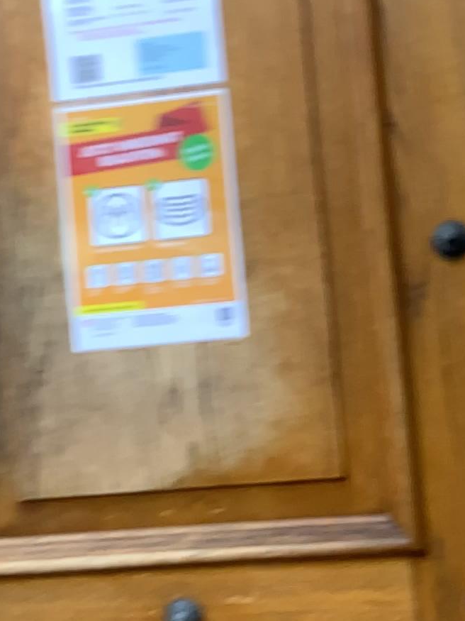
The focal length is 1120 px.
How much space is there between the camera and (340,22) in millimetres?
1295

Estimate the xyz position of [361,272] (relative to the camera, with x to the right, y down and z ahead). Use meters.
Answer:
(0.15, -0.04, 1.30)

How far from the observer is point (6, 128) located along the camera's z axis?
1408 mm

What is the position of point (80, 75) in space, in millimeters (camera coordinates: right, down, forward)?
(-185, -286, 1373)

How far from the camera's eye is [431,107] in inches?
49.6

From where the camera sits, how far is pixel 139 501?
1.37 metres

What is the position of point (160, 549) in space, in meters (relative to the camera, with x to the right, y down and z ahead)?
(-0.08, 0.28, 1.34)

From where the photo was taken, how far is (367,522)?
4.23ft

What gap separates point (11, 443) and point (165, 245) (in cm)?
31

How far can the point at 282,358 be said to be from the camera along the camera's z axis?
1319mm

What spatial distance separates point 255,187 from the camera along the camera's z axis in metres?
1.33

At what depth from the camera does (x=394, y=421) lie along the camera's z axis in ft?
4.24

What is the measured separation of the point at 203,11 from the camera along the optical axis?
4.38 ft
